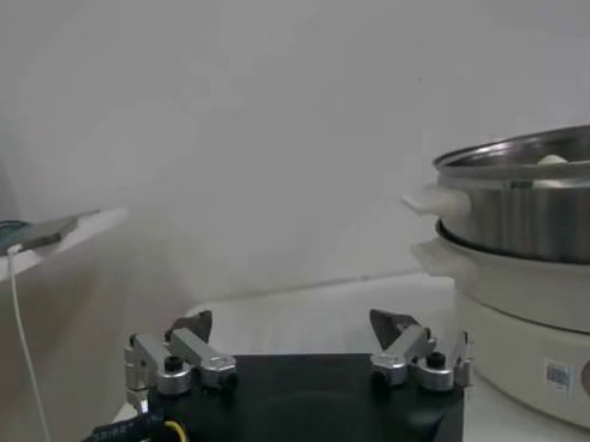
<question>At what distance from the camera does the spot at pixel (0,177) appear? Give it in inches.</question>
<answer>28.6</answer>
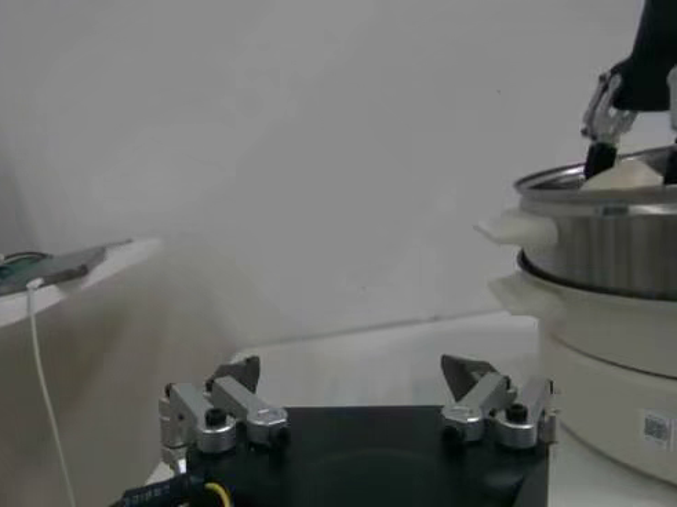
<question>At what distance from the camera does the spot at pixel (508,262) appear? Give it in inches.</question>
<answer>27.5</answer>
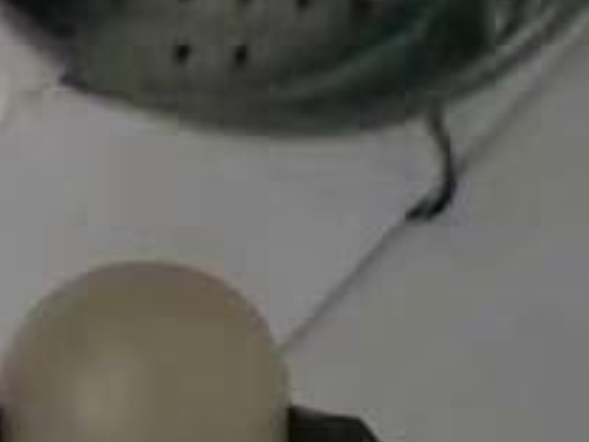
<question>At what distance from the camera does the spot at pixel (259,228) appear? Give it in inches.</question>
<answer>21.9</answer>
